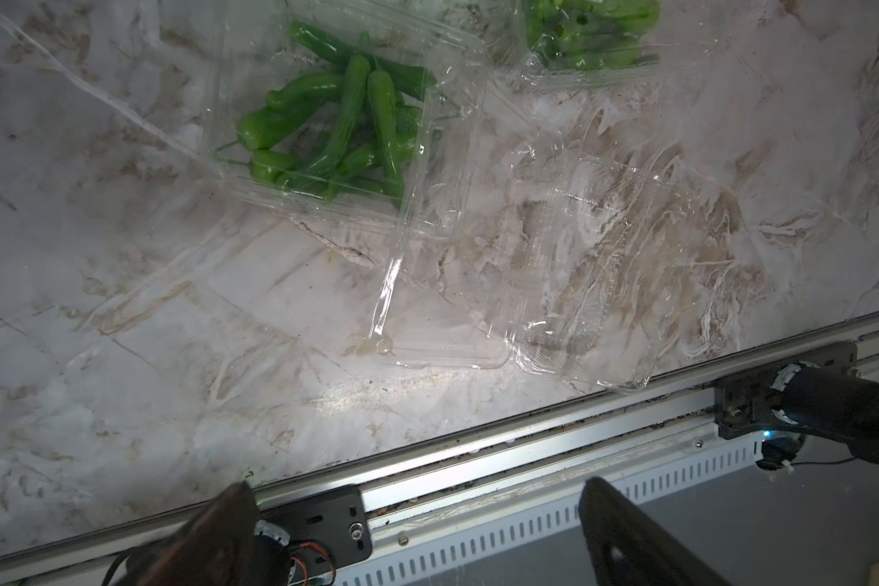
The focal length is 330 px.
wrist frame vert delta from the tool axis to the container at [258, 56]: Up: 0.133 m.
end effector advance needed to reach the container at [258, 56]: 0.251 m.
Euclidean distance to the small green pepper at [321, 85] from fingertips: 0.256 m.
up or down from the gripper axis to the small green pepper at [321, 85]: Up.
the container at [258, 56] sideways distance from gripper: Left: 0.125 m.
